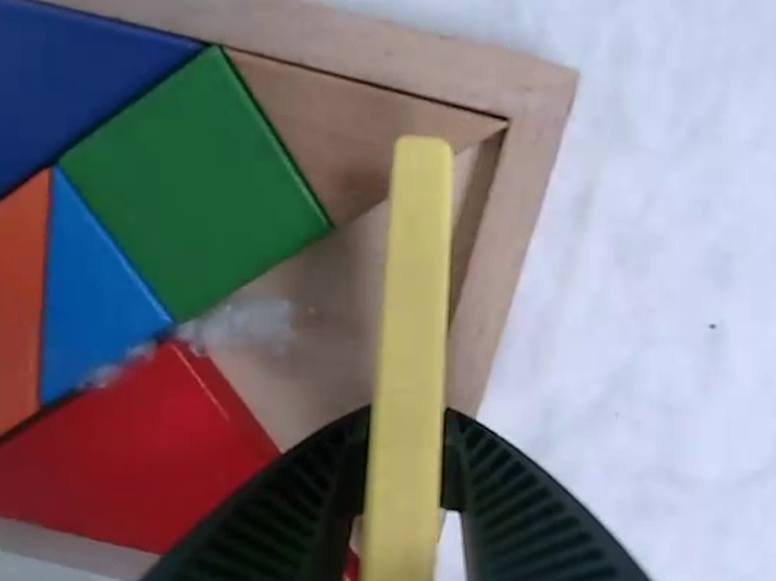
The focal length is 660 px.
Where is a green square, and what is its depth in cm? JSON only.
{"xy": [190, 180], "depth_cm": 11.4}
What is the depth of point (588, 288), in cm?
13.1
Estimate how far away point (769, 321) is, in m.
0.13
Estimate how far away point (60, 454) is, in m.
0.13
